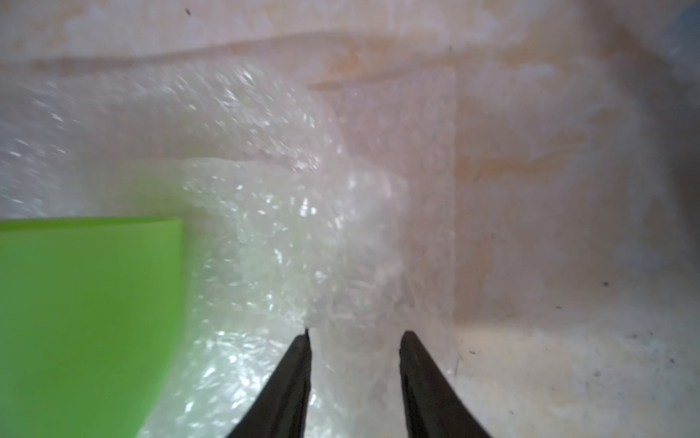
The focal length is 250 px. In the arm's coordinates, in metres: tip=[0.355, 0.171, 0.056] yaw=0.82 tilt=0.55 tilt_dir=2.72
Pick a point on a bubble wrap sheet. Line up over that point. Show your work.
Bubble wrap sheet: at (212, 128)
Going straight down, the gripper lands at: (367, 319)
Gap right in the picture ≈ -0.094 m
Gap up in the picture ≈ 0.101 m
Picture right, in the arm's axes = (cos(yaw), sin(yaw)) = (cos(0.82), sin(0.82)) = (0.682, 0.731)
Picture up, in the arm's axes = (-sin(yaw), cos(yaw)) = (-0.731, 0.682)
Move = gap right * picture right + gap up * picture up = -0.094 * (0.682, 0.731) + 0.101 * (-0.731, 0.682) = (-0.138, 0.000) m
Goal = tip + move = (0.355, 0.171) + (-0.138, 0.000) = (0.217, 0.171) m
Distance to move = sqrt((-0.138)^2 + 0.000^2) = 0.138 m
Lined up already (within 0.02 m)? 0.138 >= 0.02, so no
